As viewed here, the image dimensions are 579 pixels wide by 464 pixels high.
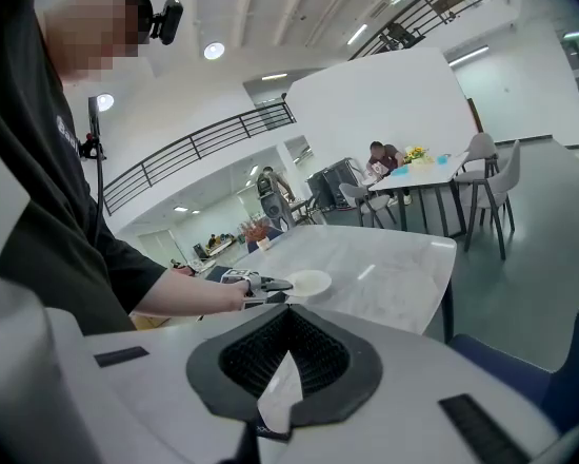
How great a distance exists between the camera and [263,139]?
4057mm

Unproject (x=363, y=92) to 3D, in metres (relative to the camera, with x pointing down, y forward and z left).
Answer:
(-2.548, 2.173, -1.364)

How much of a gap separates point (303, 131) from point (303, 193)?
1.887 meters

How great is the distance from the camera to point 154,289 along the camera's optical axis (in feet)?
0.717

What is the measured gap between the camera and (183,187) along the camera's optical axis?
137.13 inches

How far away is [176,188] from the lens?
134.35 inches

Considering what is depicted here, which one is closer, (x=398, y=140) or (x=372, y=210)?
(x=372, y=210)

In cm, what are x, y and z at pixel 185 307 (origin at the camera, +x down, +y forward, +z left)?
(13.9, 24.7, 18.9)

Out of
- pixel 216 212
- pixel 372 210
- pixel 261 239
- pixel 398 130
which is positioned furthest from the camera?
pixel 216 212

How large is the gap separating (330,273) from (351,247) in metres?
0.159

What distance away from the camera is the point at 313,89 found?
3.042m

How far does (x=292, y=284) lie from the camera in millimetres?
453

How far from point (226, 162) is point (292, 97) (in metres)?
2.740

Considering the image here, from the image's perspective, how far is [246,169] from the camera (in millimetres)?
4877

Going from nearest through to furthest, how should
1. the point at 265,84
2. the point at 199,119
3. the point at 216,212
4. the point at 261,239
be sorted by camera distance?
1. the point at 261,239
2. the point at 199,119
3. the point at 265,84
4. the point at 216,212

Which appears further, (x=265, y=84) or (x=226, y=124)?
(x=265, y=84)

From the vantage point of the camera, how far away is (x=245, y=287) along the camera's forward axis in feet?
1.175

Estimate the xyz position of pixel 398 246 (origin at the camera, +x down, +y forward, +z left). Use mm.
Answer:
(48, 457, -353)

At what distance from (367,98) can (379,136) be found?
0.742 m

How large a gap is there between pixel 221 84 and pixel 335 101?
3409 mm

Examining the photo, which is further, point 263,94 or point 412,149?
point 263,94

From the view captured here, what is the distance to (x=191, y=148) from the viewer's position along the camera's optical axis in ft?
11.366

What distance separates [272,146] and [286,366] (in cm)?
476.5
